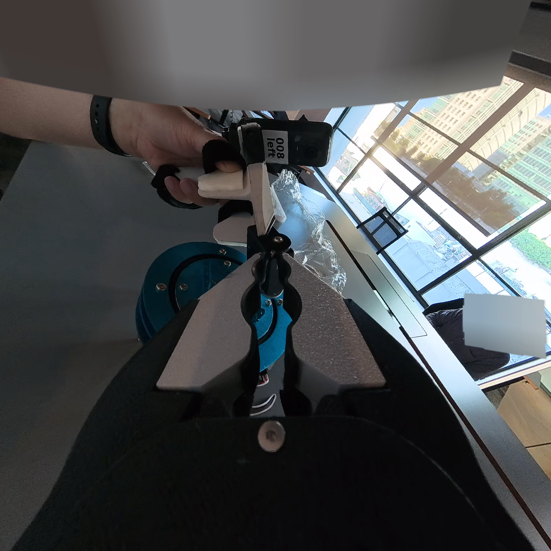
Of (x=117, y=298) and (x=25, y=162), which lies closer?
(x=117, y=298)

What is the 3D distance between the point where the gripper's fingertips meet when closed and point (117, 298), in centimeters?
15.8

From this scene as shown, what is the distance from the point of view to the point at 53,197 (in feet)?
0.79

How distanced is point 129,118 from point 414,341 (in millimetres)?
579

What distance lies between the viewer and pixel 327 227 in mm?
636

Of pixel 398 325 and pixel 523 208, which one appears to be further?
pixel 523 208

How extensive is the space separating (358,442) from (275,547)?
0.02 meters

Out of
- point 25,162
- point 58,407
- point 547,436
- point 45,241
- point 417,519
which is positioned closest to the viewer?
point 417,519

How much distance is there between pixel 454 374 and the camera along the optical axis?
0.48 m

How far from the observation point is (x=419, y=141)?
11.462 feet

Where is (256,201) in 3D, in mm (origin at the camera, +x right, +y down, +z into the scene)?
(-14, -55, 172)

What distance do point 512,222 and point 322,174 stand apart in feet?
10.83

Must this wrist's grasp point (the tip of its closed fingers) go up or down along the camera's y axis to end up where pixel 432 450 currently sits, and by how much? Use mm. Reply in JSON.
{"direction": "down", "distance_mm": 52}

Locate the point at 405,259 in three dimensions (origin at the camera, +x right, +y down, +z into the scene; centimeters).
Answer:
(198.1, -24.3, 352.7)

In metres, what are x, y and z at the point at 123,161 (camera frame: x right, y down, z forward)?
(-0.224, -0.169, 0.342)

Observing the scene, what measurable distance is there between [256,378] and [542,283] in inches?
144.90

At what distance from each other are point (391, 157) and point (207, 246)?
454.8 centimetres

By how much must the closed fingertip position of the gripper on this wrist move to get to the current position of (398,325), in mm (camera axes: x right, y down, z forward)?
(262, 118, 336)

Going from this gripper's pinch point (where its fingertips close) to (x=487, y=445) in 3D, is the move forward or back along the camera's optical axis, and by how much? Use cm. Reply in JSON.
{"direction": "forward", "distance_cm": 23.0}

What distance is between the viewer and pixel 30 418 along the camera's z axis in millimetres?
139

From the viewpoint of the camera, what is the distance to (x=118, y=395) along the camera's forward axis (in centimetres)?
6.2

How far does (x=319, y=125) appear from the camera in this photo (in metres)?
0.25

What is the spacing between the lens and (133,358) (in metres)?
0.07

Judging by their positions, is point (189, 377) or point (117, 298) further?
point (117, 298)

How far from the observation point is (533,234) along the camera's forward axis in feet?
8.26

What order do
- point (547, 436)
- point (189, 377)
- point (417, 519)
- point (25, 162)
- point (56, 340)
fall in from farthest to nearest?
1. point (547, 436)
2. point (25, 162)
3. point (56, 340)
4. point (189, 377)
5. point (417, 519)

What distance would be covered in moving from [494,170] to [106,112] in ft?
13.06
